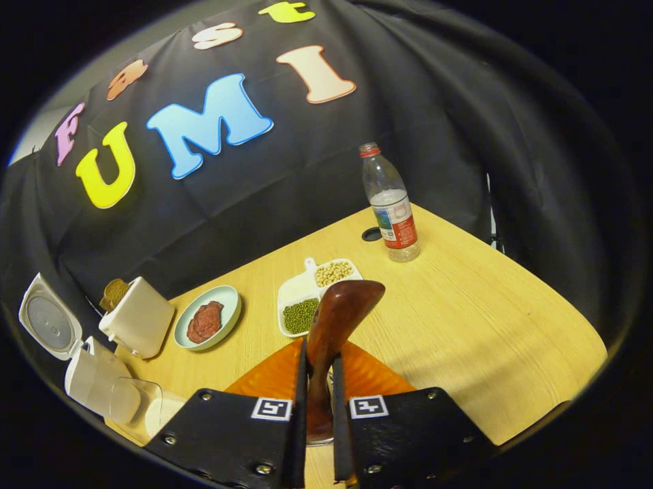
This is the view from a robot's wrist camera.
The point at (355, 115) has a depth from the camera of 575mm.
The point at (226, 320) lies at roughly 401mm from the camera.
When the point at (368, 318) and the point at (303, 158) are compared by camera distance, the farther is the point at (303, 158).
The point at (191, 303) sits 476mm from the camera.
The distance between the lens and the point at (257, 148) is 585mm.
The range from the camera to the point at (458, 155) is 534mm.
